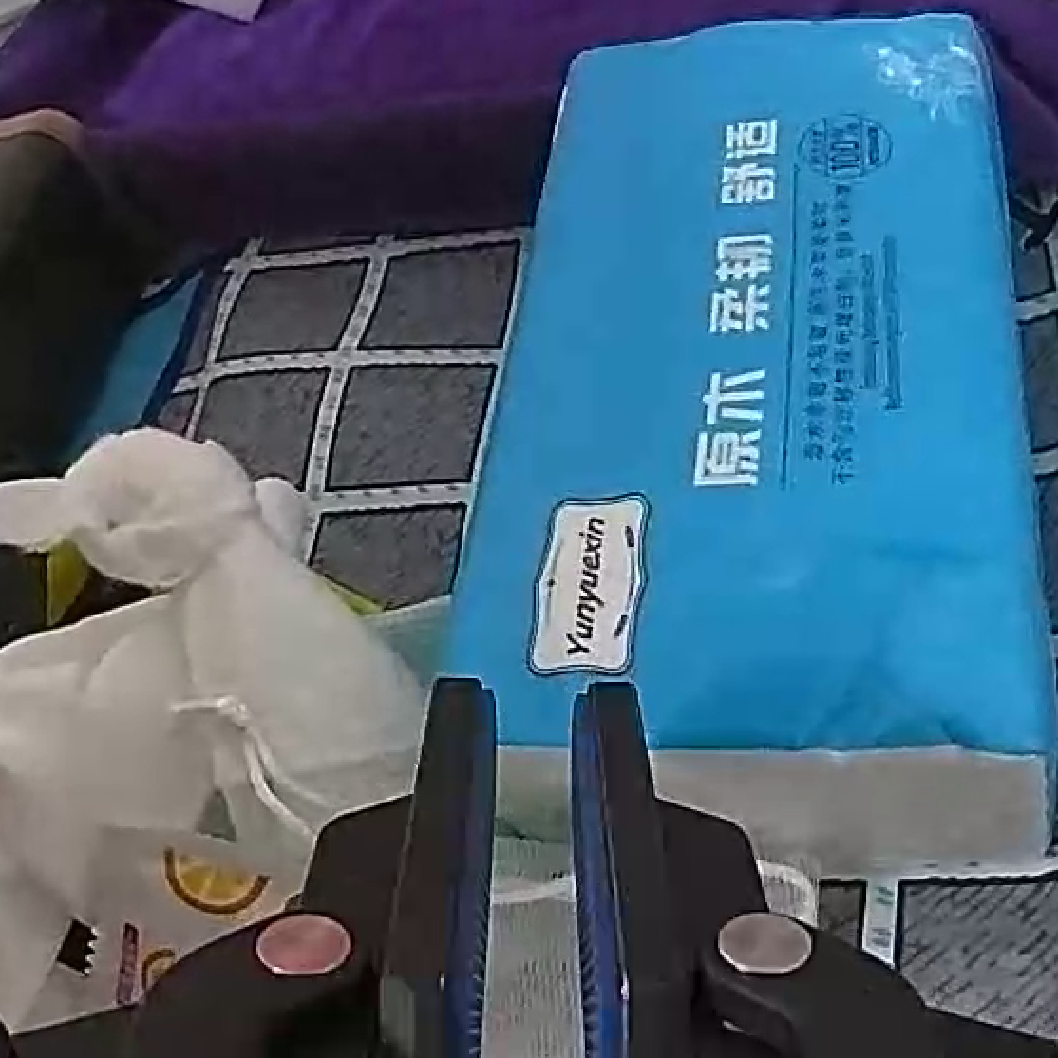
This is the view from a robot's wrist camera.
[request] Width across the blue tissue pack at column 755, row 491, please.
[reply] 8.4 centimeters
